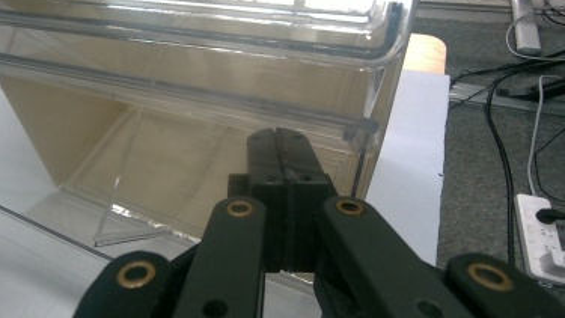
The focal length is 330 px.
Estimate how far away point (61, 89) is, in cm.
28.8
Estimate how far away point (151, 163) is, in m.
0.310
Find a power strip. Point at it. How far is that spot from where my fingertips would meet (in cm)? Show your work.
Where the fingertips would meet: at (270, 162), depth ≈ 11.2 cm
Power strip: at (544, 255), depth ≈ 80.3 cm
Forward = object depth - fingertip depth = 80.3 - 11.2 = 69.1 cm
Right of the fingertips ≈ 73.2 cm
Down from the fingertips ≈ 28.2 cm
Total distance = √(forward² + right² + down²) = √(69.1² + 73.2² + 28.2²) = 104.5 cm
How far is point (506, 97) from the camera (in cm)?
117.3
